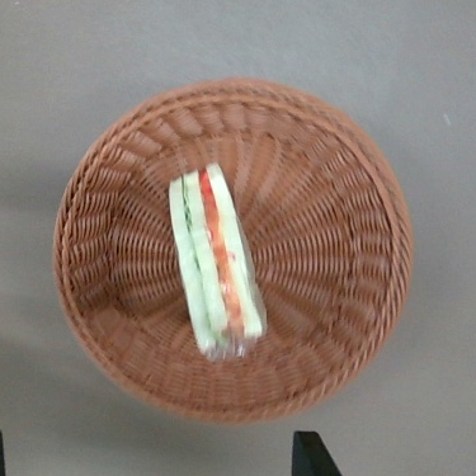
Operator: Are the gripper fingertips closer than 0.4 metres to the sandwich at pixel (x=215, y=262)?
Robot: yes
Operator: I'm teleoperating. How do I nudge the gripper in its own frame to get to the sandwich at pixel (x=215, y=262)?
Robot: 0.033 metres right, then 0.032 metres up, then 0.208 metres forward
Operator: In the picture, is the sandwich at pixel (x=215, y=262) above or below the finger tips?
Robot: above
